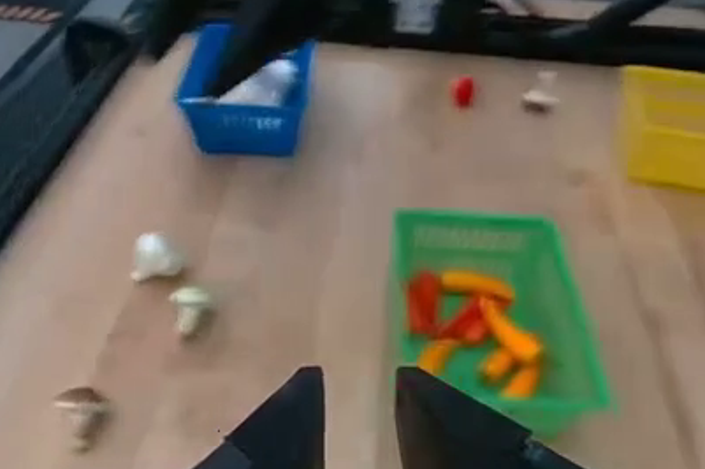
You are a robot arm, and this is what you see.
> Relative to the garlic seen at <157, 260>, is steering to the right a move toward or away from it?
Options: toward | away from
away from
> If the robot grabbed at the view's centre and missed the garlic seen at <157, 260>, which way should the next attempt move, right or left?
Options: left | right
left
